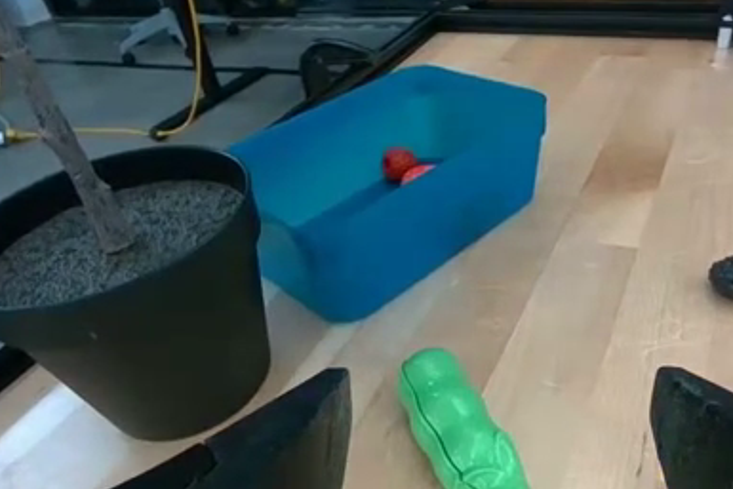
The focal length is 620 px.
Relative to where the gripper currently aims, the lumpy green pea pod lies 0.4 cm to the left and 7.7 cm down.
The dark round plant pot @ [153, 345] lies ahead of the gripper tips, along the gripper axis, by 11.8 cm.
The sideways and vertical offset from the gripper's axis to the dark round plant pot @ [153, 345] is 12.4 cm to the left and 4.4 cm down.
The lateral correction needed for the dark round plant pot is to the left.
